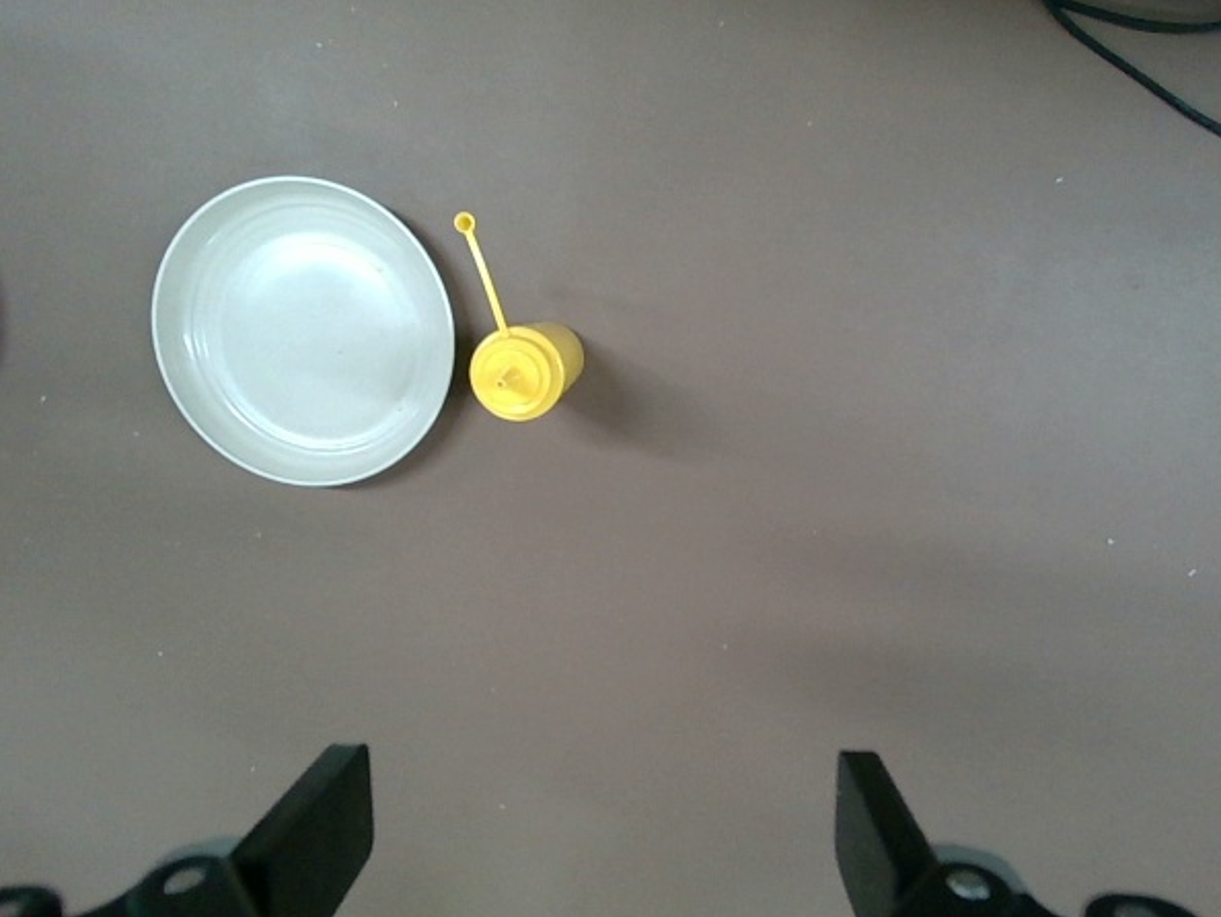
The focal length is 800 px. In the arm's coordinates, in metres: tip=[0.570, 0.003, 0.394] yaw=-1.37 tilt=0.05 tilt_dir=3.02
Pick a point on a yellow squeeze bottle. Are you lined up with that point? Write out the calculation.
Yellow squeeze bottle: pixel (527, 362)
Going straight down, the gripper lands at: (651, 469)
Offset right in the picture ≈ -0.058 m
Offset up in the picture ≈ 0.078 m
Picture right, in the arm's axes = (cos(yaw), sin(yaw)) = (cos(-1.37), sin(-1.37)) = (0.199, -0.980)
Picture up, in the arm's axes = (-sin(yaw), cos(yaw)) = (0.980, 0.199)
Move = offset right × picture right + offset up × picture up = -0.058 × (0.199, -0.980) + 0.078 × (0.980, 0.199) = (0.065, 0.072) m
Target = tip + move = (0.570, 0.003) + (0.065, 0.072) = (0.635, 0.075) m
Length of the move = √(0.065² + 0.072²) = 0.097 m
Lined up (within 0.02 m)? 0.097 ≥ 0.02, so no
